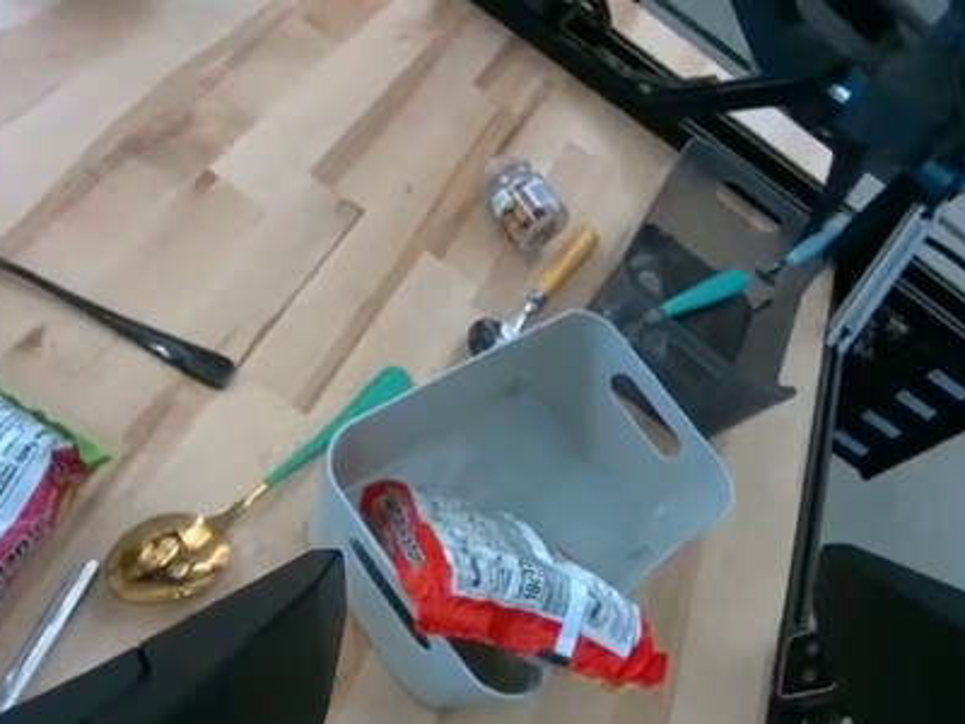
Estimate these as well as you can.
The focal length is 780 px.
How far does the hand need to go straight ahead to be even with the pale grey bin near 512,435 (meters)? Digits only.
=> 0.344
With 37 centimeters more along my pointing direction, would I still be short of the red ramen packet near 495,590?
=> No
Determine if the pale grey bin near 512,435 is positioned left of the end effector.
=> Yes
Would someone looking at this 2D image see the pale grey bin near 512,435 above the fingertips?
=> Yes
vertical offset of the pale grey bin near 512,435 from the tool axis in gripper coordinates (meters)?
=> 0.100 down
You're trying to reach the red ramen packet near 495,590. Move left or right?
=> left
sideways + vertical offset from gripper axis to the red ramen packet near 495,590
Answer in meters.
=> 0.017 left, 0.101 down
